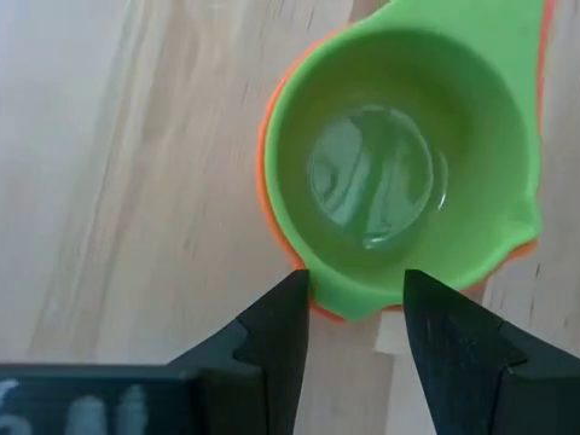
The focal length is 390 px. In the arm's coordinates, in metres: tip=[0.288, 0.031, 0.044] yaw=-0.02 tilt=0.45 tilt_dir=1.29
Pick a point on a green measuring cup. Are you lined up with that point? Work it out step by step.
Green measuring cup: at (400, 157)
Spot straight below the gripper: (362, 288)
Offset right in the picture ≈ 0.023 m
Offset up in the picture ≈ 0.046 m
Picture right, in the arm's axes = (cos(yaw), sin(yaw)) = (cos(-0.02), sin(-0.02)) = (1.000, -0.020)
Picture up, in the arm's axes = (-sin(yaw), cos(yaw)) = (0.020, 1.000)
Move = offset right · picture right + offset up · picture up = 0.023 · (1.000, -0.020) + 0.046 · (0.020, 1.000) = (0.024, 0.046) m
New position = tip + move = (0.288, 0.031) + (0.024, 0.046) = (0.312, 0.077) m
Distance to move = √(0.024² + 0.046²) = 0.052 m
Lined up (within 0.02 m)? 0.052 ≥ 0.02, so no
